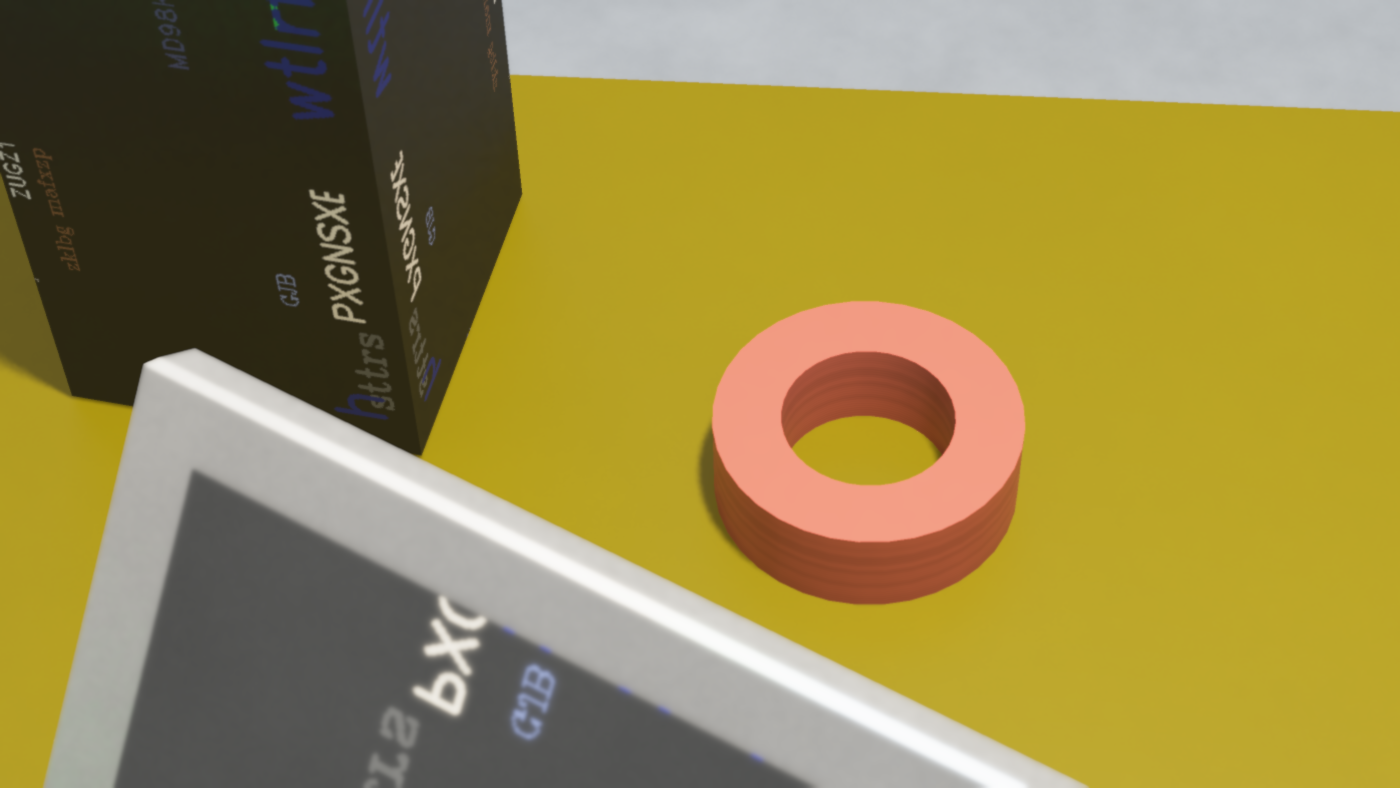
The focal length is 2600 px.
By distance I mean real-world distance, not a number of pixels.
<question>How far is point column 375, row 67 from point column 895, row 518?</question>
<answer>4.7 inches.</answer>
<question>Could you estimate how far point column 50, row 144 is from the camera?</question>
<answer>17.8 inches.</answer>
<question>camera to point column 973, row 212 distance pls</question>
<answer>21.1 inches.</answer>
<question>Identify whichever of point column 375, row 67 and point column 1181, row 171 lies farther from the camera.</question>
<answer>Point column 1181, row 171.</answer>
